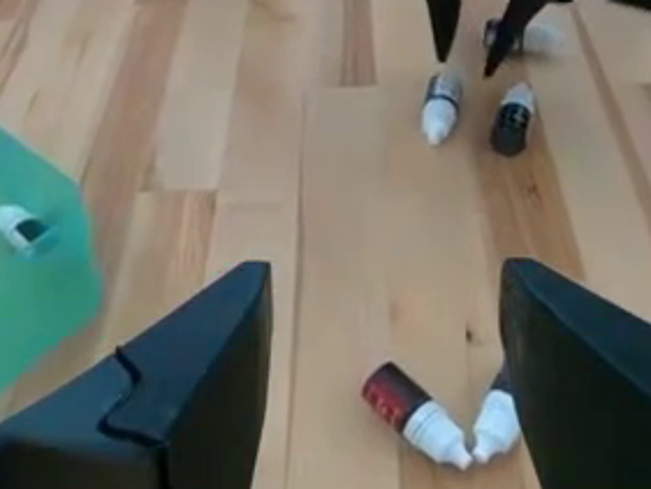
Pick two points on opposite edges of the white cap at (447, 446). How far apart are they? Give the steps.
Real size ≈ 2.6 cm
Edge pixels: (414, 413), (466, 465)
Size in the image = √((466 − 414)² + (465 − 413)²) = 74 px
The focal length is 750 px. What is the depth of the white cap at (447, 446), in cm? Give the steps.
Depth = focal length × real size / size in the image = 750 × 2.6 / 74 = 26.4 cm
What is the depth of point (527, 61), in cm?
45.9
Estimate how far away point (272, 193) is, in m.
0.40
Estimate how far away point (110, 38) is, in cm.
52.2
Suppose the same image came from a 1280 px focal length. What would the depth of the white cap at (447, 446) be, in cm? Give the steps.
Depth = focal length × real size / size in the image = 1280 × 2.6 / 74 = 45.0 cm
